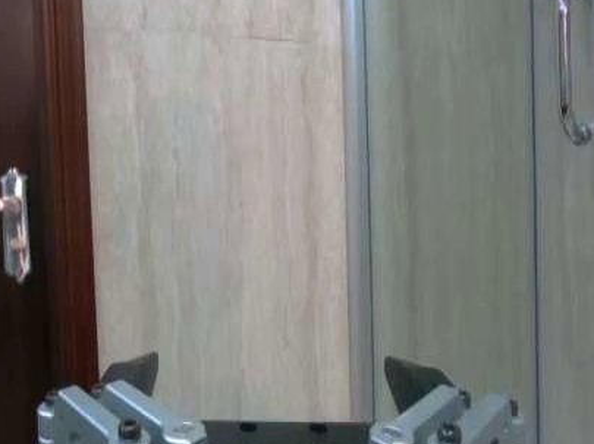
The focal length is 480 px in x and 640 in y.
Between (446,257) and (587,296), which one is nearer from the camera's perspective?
(587,296)

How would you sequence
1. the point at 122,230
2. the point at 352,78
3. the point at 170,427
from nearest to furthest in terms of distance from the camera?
the point at 170,427 < the point at 122,230 < the point at 352,78

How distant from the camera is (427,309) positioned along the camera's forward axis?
2.704 feet

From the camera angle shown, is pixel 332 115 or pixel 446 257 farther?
pixel 332 115

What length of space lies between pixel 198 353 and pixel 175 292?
3.75 inches

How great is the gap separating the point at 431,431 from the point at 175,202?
0.723 meters

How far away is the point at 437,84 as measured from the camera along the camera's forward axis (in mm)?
793

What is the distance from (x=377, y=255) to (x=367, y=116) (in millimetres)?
204

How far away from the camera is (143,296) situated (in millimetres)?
797

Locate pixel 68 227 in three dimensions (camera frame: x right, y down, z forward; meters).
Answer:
(-0.365, 0.007, 0.724)

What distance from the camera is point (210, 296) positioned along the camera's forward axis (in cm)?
85.1

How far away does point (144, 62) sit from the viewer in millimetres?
785

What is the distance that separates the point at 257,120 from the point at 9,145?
0.437m

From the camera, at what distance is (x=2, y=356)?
0.785 meters

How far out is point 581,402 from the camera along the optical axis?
2.047 feet

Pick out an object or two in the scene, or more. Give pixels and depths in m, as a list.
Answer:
- door handle (5, 207): 0.767 m

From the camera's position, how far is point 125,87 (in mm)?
772

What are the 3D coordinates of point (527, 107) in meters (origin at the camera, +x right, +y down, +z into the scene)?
(0.297, -0.113, 0.655)
